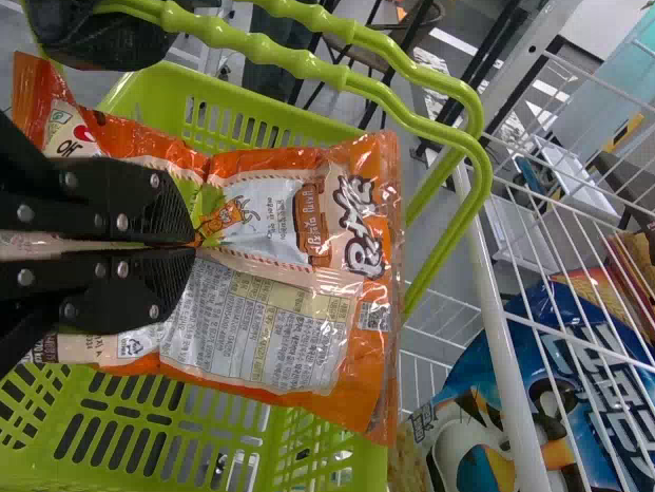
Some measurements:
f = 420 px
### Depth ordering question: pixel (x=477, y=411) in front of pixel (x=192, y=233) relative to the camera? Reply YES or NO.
NO.

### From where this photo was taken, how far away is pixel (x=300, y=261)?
164 mm.

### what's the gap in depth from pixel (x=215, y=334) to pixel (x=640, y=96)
1738 mm.

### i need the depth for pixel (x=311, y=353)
156 mm.

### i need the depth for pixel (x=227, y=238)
164 mm.

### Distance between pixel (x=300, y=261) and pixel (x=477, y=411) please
285 mm.

